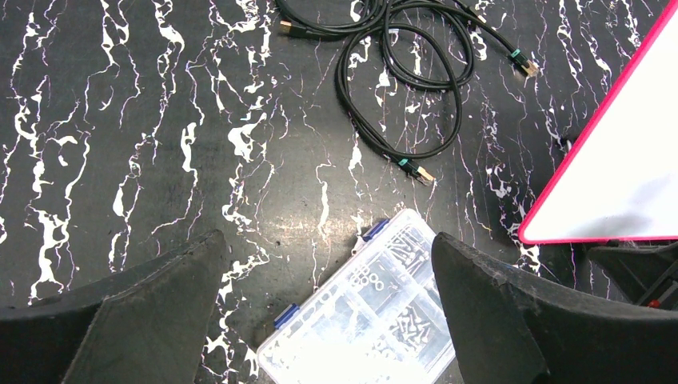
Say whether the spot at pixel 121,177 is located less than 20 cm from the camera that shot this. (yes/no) No
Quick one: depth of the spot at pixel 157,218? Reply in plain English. The estimated depth of the spot at pixel 157,218 from the camera is 32.8 cm.
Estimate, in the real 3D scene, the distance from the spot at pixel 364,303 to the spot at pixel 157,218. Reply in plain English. The segment joining the spot at pixel 364,303 and the spot at pixel 157,218 has a length of 21.1 cm.
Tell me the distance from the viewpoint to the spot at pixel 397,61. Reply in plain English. The camera is separated from the spot at pixel 397,61 by 42.0 cm.
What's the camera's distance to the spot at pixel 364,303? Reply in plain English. The spot at pixel 364,303 sits 31.9 cm from the camera.
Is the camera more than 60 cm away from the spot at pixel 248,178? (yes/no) No
